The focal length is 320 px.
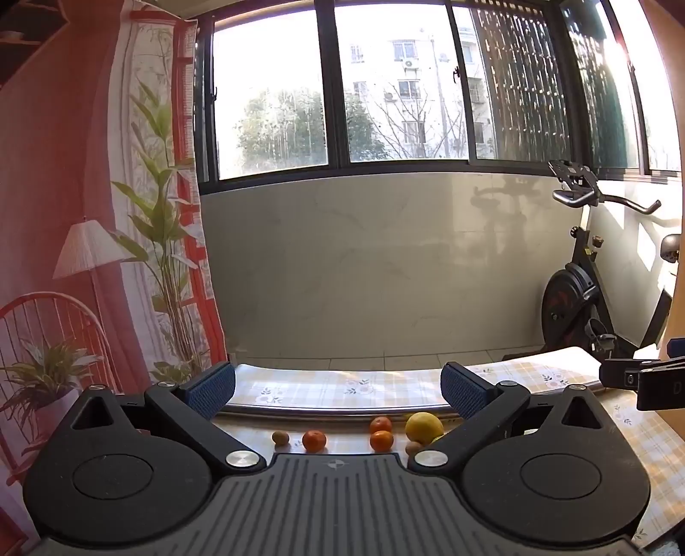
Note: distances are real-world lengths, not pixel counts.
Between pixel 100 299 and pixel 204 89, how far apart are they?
159.3 cm

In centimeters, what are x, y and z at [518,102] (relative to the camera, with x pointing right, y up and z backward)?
(110.5, 113.8, -146.8)

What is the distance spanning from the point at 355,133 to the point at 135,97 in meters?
1.19

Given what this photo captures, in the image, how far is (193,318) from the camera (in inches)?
40.50

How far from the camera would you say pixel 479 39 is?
135.8 cm

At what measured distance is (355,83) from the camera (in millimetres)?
1513

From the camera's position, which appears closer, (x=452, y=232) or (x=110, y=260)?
(x=110, y=260)

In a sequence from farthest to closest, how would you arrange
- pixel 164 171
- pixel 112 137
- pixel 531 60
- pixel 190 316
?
pixel 531 60, pixel 190 316, pixel 164 171, pixel 112 137

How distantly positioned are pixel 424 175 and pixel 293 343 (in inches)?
45.50

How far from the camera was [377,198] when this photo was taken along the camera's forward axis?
1.54 meters

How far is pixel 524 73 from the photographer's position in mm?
1394

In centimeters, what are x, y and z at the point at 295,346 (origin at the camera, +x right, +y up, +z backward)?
(-24.0, -32.9, -180.6)

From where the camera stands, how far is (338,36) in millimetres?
1422

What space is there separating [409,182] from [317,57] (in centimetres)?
93.6

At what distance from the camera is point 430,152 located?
1580 mm

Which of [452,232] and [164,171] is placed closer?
[164,171]

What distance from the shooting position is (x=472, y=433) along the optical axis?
0.222 ft

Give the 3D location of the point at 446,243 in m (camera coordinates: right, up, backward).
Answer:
(0.559, 0.232, -1.559)

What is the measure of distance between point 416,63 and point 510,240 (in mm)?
1115

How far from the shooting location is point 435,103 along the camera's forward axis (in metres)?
1.49

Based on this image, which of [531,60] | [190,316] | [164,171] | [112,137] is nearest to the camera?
[112,137]

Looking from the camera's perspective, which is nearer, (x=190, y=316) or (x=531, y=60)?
(x=190, y=316)

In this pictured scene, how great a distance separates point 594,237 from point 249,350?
189.7cm
